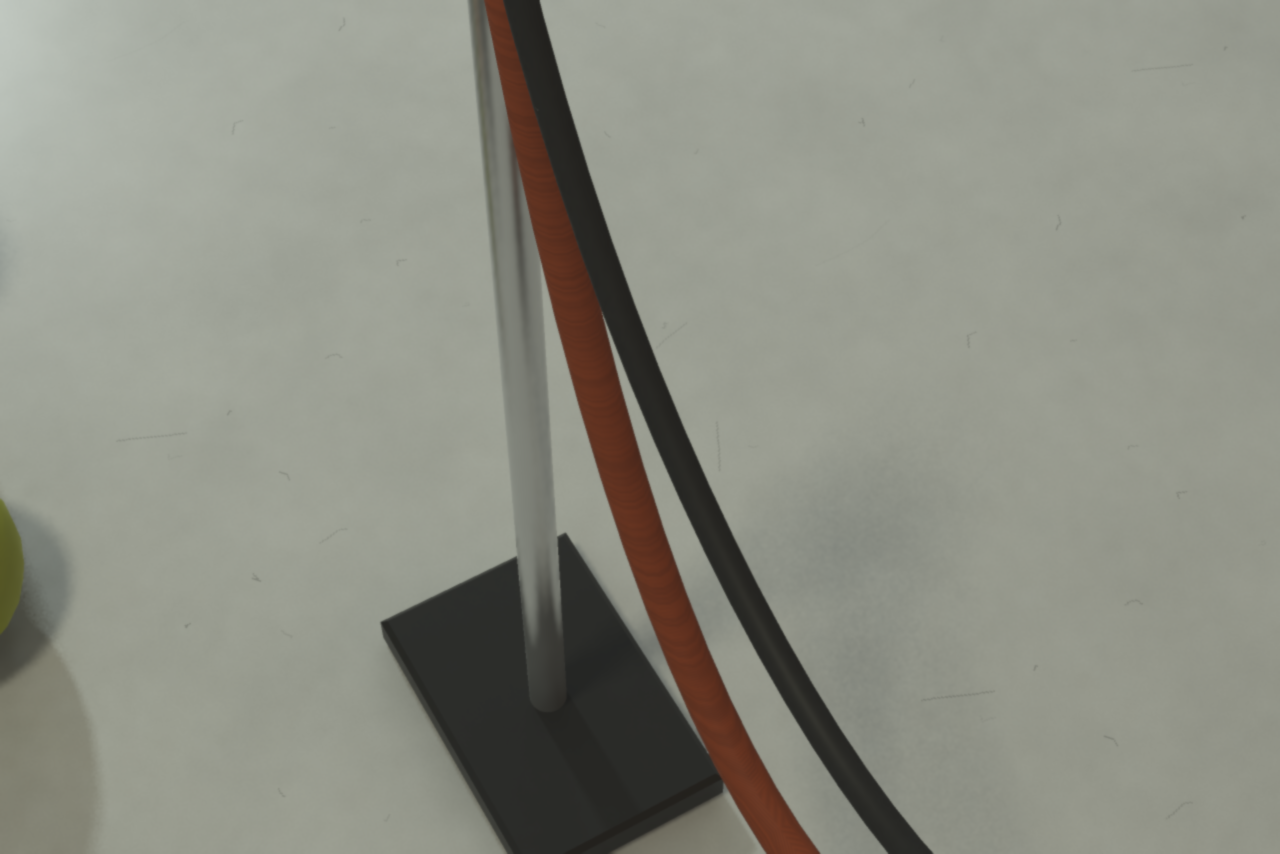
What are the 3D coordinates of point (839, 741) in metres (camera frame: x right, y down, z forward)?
(0.043, 0.068, 0.493)

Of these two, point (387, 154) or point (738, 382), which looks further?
point (387, 154)

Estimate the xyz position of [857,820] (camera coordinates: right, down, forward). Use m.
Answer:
(0.071, 0.128, 0.744)

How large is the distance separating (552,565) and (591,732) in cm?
9.3

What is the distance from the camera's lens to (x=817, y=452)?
0.82 metres

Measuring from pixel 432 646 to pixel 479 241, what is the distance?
18.4 centimetres

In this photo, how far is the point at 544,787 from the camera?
0.73 m

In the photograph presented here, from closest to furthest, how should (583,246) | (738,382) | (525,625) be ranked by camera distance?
1. (583,246)
2. (525,625)
3. (738,382)

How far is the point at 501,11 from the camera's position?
0.47 m

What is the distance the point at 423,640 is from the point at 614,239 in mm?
193

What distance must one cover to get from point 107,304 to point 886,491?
0.30 metres

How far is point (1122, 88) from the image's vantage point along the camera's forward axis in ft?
3.02

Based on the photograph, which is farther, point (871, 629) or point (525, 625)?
point (871, 629)

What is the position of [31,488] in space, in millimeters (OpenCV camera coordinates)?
(-217, 22, 816)

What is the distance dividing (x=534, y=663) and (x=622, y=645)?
0.05 metres

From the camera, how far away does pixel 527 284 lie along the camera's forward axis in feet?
1.83

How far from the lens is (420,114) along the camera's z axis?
91.3 cm

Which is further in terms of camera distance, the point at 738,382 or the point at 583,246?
the point at 738,382

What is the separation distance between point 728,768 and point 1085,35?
0.47m

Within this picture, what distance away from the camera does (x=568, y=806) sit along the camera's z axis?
0.73m

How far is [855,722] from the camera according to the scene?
76.4cm

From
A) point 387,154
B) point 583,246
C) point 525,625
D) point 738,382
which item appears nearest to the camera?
point 583,246

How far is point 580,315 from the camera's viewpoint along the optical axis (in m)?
0.52
